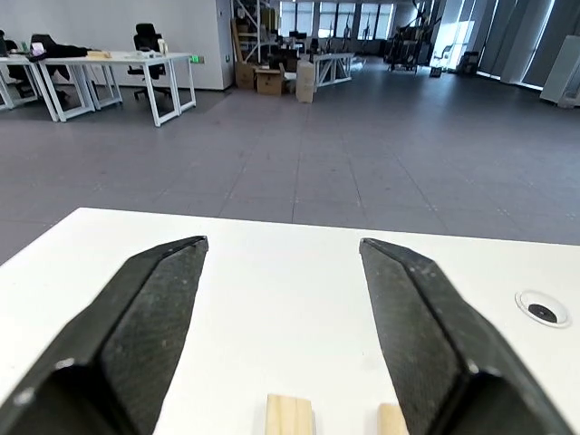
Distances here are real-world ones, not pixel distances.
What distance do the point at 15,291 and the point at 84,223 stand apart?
14.1 cm

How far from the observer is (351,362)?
10.75 inches

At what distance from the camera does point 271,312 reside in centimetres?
31.9

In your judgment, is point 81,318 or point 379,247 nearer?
point 81,318

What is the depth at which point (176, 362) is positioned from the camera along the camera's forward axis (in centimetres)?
7.5

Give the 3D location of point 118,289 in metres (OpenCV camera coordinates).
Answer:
(-0.038, 0.013, 0.061)

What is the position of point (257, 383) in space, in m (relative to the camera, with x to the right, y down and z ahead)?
(-0.029, 0.140, 0.254)

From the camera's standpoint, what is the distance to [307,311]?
32.1 cm

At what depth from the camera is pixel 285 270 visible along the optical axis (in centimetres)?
37.2

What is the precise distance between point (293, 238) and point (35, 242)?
0.38 m

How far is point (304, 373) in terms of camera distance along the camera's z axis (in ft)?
0.86

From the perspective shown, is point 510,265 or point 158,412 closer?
point 158,412

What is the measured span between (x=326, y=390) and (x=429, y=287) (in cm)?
22.9

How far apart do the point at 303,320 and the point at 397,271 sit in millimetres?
255

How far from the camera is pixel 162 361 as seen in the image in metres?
0.07

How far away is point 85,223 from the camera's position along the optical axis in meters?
0.44

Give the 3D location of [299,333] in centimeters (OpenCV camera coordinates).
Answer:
(1.0, 11.1, 29.6)

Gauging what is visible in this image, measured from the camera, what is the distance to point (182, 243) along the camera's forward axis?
8.7cm

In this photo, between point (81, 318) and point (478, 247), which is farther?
point (478, 247)

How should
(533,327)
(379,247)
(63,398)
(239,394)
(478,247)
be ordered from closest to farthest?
1. (63,398)
2. (379,247)
3. (239,394)
4. (533,327)
5. (478,247)

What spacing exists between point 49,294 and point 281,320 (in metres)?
0.28

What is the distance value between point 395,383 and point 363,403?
20.7 cm

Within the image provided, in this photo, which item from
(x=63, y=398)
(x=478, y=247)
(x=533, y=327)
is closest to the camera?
(x=63, y=398)
